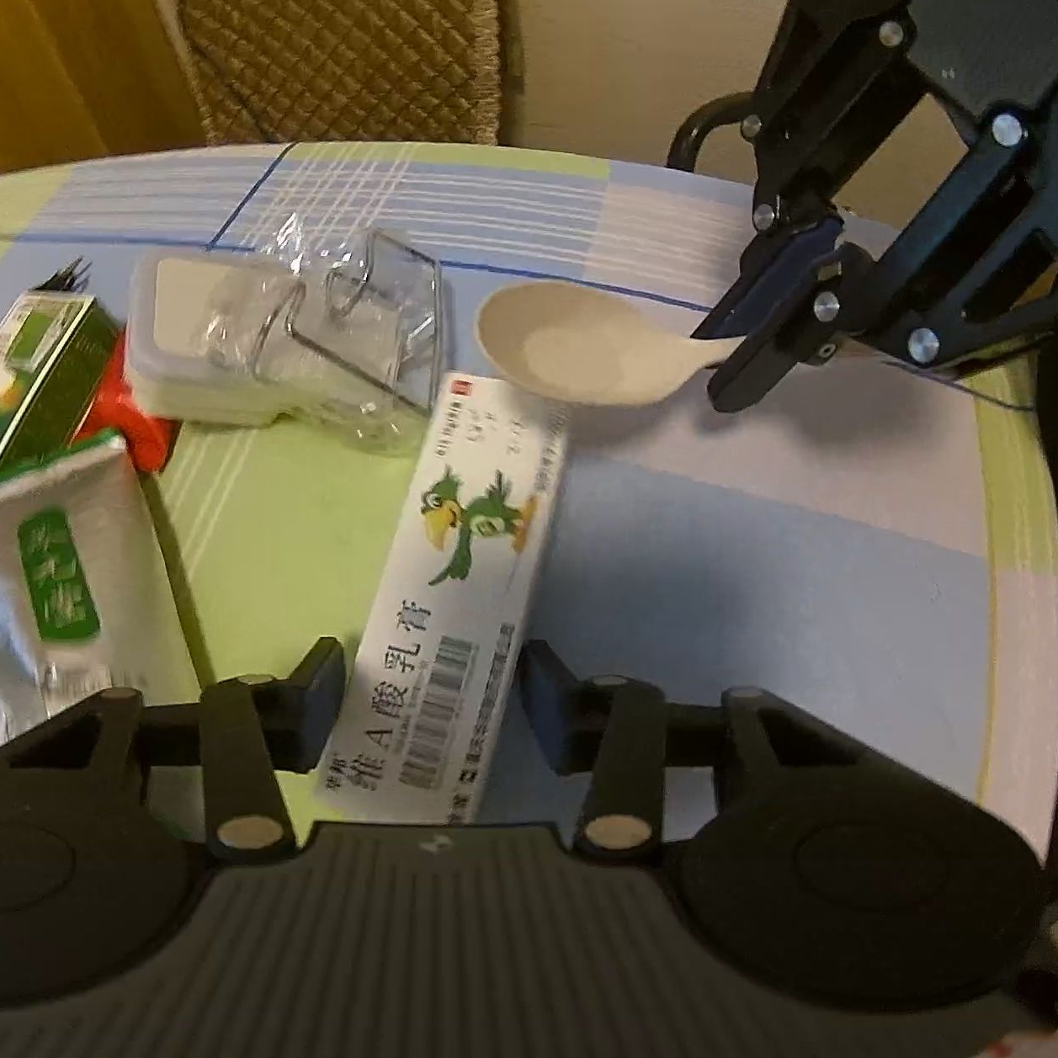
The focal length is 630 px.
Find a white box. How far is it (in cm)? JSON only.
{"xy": [417, 729], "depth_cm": 14.0}
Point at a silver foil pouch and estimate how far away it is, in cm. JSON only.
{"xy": [52, 558], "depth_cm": 16.5}
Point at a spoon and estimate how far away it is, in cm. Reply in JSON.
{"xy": [566, 342], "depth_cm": 14.9}
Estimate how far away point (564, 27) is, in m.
0.569
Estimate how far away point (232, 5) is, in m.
0.548
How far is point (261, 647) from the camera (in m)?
0.182
